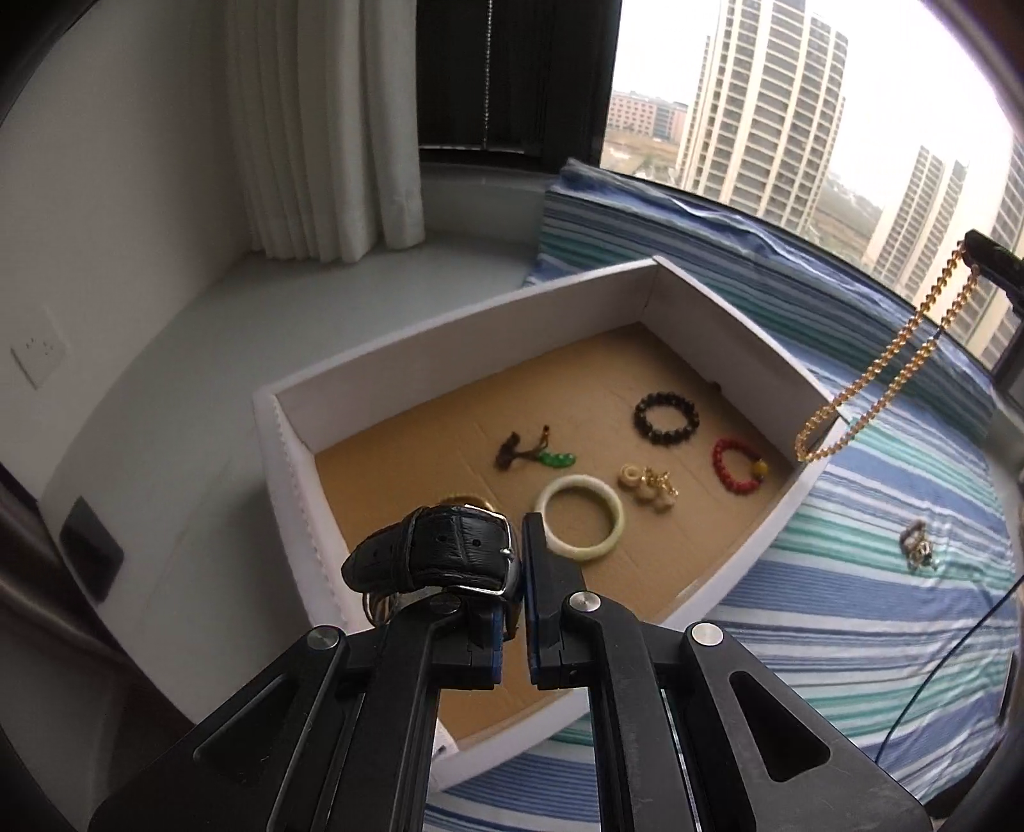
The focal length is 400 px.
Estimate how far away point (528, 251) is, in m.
0.627
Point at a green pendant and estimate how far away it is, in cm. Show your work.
Location: (556, 460)
Opposite edges: (535, 458), (574, 461)
Apparent size = sqrt((574 - 535)^2 + (461 - 458)^2) = 39 px
Physical size ≈ 3.6 cm
Distance from the camera = focal length * physical size / apparent size = 400 * 3.6 / 39 = 36.9 cm
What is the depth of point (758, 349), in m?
0.365
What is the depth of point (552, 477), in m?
0.348
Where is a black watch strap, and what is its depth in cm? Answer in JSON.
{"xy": [442, 544], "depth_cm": 8.6}
